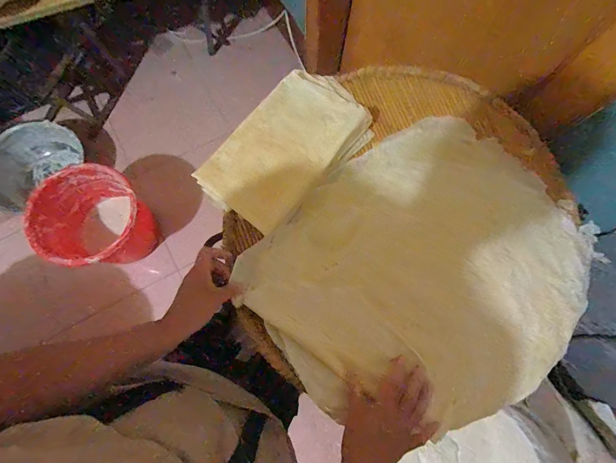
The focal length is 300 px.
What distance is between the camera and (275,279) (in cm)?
50.5

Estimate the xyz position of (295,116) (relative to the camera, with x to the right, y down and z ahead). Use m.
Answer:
(-0.022, -0.208, 0.550)

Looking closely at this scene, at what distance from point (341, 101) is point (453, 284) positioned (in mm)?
373

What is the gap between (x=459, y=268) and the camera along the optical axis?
1.666 ft

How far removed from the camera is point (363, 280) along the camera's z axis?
20.23 inches

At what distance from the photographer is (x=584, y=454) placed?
2.209 feet

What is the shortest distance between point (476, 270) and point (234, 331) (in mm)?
409

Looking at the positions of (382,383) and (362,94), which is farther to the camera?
(362,94)

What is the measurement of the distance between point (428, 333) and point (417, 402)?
101 mm

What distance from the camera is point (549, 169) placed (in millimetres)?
553

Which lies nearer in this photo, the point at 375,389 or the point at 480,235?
the point at 375,389

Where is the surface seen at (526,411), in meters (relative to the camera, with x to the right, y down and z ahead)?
(0.459, 0.379, 0.639)

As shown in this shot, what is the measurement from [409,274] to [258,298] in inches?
10.04

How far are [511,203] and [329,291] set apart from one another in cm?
35.1

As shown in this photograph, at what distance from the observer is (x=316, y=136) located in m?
0.529

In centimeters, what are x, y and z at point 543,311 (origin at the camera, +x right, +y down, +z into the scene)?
(37.9, 12.8, 48.9)

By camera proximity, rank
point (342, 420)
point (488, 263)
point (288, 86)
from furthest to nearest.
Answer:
point (288, 86) > point (488, 263) > point (342, 420)

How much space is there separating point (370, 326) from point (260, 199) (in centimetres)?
27.6

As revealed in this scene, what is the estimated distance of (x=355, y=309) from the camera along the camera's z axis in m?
0.507

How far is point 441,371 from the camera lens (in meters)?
0.474

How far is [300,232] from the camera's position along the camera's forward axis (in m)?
0.517

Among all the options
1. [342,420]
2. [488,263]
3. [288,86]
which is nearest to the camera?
[342,420]
